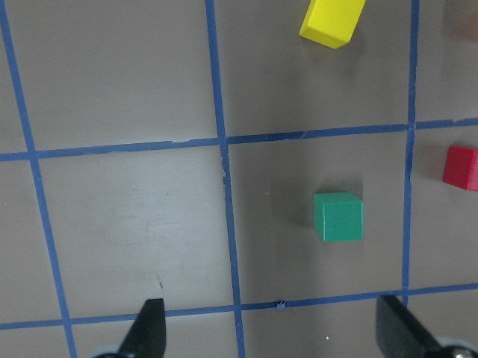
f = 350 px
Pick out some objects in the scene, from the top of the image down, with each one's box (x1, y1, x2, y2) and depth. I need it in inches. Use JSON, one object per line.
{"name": "yellow block", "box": [299, 0, 366, 48], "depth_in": 14.4}
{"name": "red cube", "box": [443, 146, 478, 191], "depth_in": 16.7}
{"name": "green cube", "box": [314, 192, 363, 242], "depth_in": 16.2}

